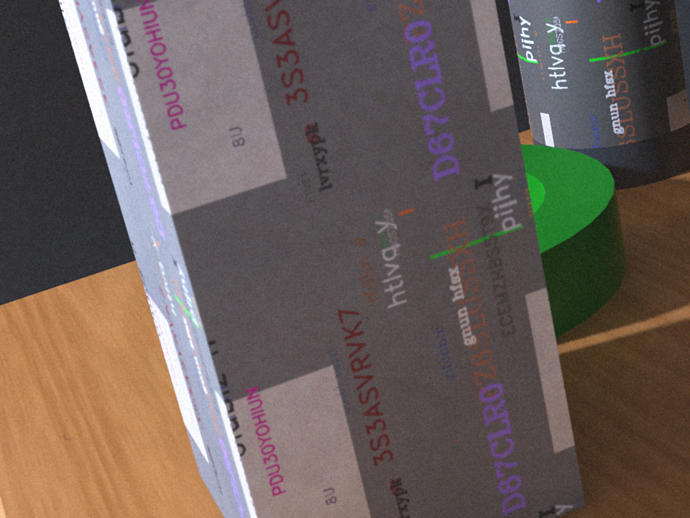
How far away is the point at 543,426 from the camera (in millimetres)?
263

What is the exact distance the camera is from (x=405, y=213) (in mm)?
240

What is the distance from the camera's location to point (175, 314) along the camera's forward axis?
0.865ft

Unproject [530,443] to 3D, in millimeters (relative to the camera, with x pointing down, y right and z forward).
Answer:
(36, 36, 263)

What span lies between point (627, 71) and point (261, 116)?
223mm

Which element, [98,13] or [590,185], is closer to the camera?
[98,13]

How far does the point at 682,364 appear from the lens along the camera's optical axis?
0.319m

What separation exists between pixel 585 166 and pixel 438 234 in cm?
15.8

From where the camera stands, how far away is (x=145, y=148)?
0.749ft

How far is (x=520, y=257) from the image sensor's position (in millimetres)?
251

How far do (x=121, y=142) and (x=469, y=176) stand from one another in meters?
0.067

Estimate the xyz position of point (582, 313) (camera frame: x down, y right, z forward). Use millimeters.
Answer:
(14, 62, 350)

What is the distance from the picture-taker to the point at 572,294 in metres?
0.347

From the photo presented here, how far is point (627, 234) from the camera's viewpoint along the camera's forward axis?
1.311ft

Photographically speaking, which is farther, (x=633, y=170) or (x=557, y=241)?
(x=633, y=170)

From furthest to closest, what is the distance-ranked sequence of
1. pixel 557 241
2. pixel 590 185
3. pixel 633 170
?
pixel 633 170
pixel 590 185
pixel 557 241

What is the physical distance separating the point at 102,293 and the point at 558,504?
0.734ft

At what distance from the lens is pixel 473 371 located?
254mm

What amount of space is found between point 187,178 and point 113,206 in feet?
1.009

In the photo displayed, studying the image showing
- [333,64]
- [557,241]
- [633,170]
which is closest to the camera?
[333,64]

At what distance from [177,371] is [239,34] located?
0.096 meters

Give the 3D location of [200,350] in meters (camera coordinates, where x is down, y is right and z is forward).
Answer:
(0.017, -0.026, 0.245)
